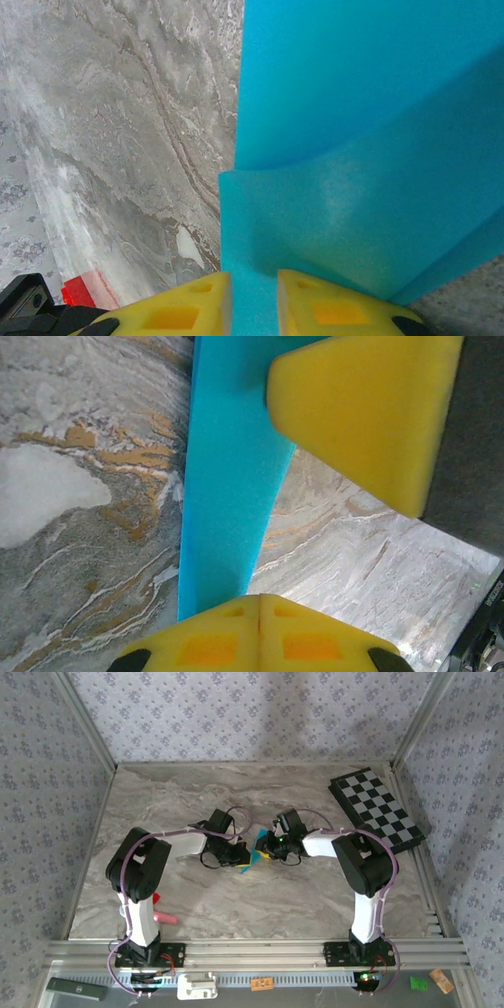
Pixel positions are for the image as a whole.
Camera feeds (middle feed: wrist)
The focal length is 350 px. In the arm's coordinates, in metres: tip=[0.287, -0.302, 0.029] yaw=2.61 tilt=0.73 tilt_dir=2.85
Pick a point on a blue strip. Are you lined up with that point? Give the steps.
Blue strip: at (231, 467)
Going straight down, the gripper lands at: (232, 596)
Gap right in the picture ≈ 0.000 m
Gap up in the picture ≈ 0.039 m
Picture right, in the arm's axes = (cos(yaw), sin(yaw)) = (cos(2.61), sin(2.61)) = (-0.862, 0.507)
Picture up, in the arm's axes = (-sin(yaw), cos(yaw)) = (-0.507, -0.862)
Move = gap right * picture right + gap up * picture up = 0.000 * (-0.862, 0.507) + 0.039 * (-0.507, -0.862) = (-0.020, -0.034) m
Goal = tip + move = (0.287, -0.302) + (-0.020, -0.034) = (0.267, -0.336) m
Length of the move = sqrt((-0.020)^2 + (-0.034)^2) = 0.039 m
Lined up (within 0.02 m)? 0.039 >= 0.02, so no
